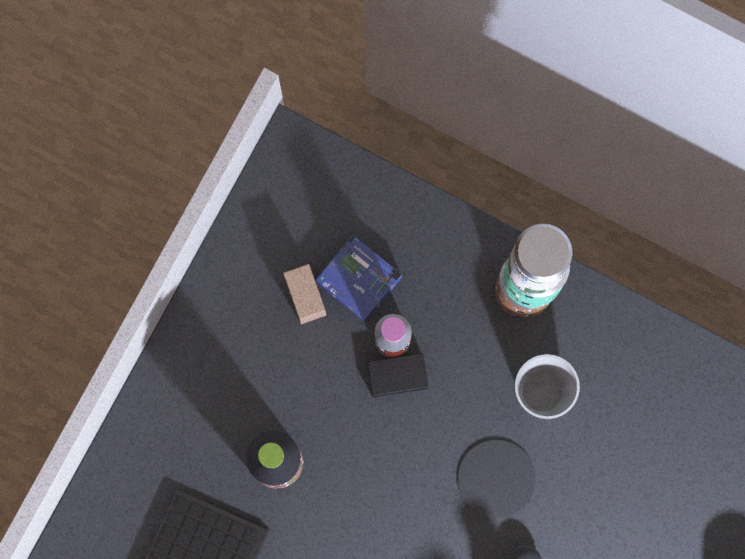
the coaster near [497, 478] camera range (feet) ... 9
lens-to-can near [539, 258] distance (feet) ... 8
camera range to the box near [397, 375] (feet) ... 9
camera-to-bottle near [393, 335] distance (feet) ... 9
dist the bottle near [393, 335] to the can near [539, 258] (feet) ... 1
